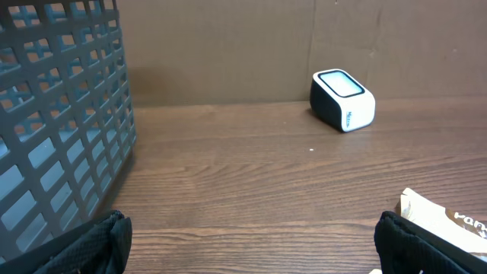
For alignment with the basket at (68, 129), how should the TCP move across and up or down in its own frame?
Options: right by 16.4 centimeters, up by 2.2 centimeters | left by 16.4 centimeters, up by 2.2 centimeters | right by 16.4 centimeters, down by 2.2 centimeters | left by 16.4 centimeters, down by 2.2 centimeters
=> left by 16.4 centimeters, down by 2.2 centimeters
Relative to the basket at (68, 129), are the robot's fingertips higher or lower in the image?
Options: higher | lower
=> lower
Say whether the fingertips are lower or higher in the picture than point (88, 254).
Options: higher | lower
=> higher
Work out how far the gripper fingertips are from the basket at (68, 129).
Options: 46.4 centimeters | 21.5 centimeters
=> 21.5 centimeters
